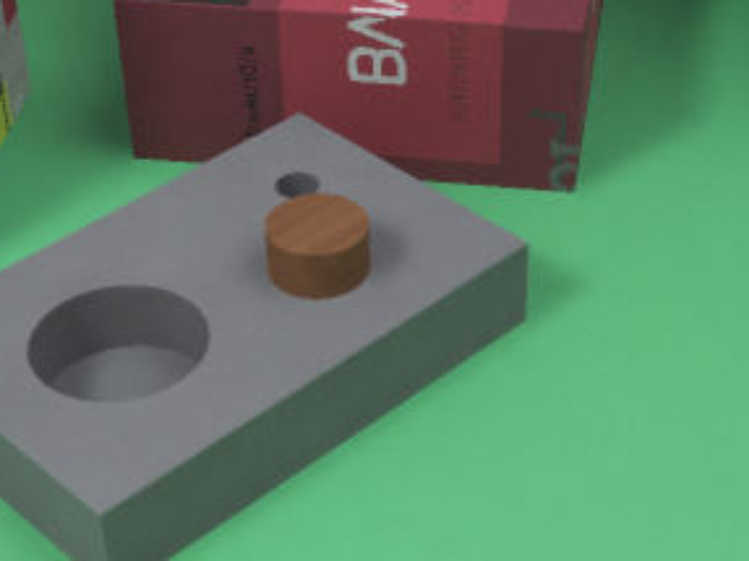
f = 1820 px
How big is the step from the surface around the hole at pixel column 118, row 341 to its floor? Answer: Around 1.5 cm.
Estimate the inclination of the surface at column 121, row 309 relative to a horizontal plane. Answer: Around 90 degrees.
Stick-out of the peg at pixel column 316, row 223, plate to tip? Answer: Around 1.0 cm.
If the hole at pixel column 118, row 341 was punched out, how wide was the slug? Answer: Around 3.3 cm.
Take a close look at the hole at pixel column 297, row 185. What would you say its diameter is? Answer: Around 0.9 cm.
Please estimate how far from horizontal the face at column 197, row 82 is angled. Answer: Around 90 degrees.
